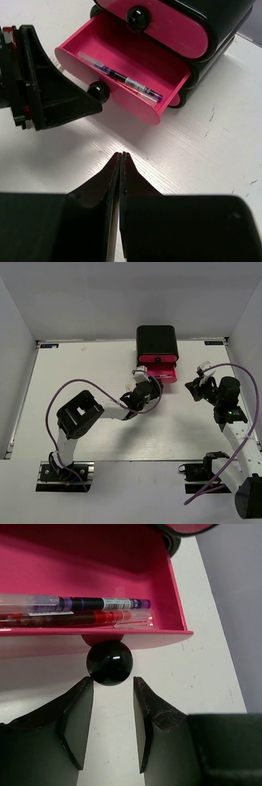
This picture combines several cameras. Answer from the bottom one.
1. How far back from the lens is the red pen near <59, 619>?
About 0.134 m.
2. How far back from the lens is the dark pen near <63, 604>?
About 0.136 m.
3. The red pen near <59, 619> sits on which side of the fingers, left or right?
Should be left.
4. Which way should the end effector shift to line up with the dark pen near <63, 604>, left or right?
It's left for the dark pen near <63, 604>.
